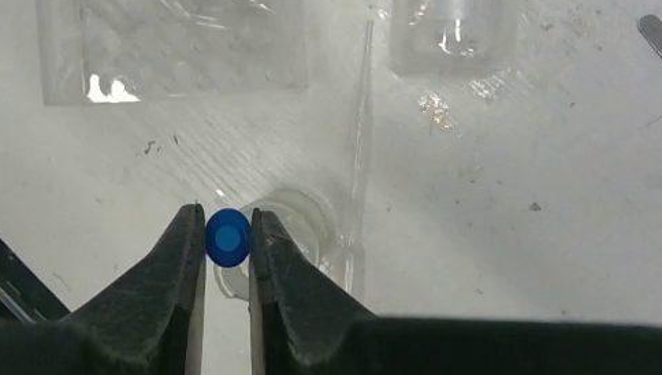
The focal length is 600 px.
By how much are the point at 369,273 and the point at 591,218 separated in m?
0.109

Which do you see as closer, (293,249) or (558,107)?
(293,249)

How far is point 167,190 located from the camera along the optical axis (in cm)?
32.4

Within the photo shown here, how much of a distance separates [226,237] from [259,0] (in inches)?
7.85

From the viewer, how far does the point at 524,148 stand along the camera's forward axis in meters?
0.305

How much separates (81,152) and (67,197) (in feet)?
0.094

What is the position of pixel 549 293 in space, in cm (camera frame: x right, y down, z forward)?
(10.5, 5.1, 31.4)

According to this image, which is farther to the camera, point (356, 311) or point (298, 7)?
point (298, 7)

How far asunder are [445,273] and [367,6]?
141 mm

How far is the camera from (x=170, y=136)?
1.047 ft

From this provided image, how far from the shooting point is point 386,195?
0.314 metres

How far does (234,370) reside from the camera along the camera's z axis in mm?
336

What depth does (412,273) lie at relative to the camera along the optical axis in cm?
31.8

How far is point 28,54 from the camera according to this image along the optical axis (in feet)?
1.049

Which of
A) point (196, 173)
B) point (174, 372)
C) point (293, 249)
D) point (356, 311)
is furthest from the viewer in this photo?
point (196, 173)

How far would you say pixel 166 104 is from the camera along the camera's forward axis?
1.039ft

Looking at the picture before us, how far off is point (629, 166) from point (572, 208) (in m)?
0.032

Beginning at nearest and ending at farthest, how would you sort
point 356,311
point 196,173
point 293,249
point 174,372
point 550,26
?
point 174,372 < point 356,311 < point 293,249 < point 550,26 < point 196,173

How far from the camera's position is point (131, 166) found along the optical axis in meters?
0.324

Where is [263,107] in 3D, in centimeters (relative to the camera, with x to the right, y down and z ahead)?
(-3.6, -4.2, 31.2)

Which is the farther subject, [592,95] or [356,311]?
[592,95]

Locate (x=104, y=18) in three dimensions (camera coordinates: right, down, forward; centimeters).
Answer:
(-12.6, -9.4, 31.3)

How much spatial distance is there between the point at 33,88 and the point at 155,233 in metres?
0.112
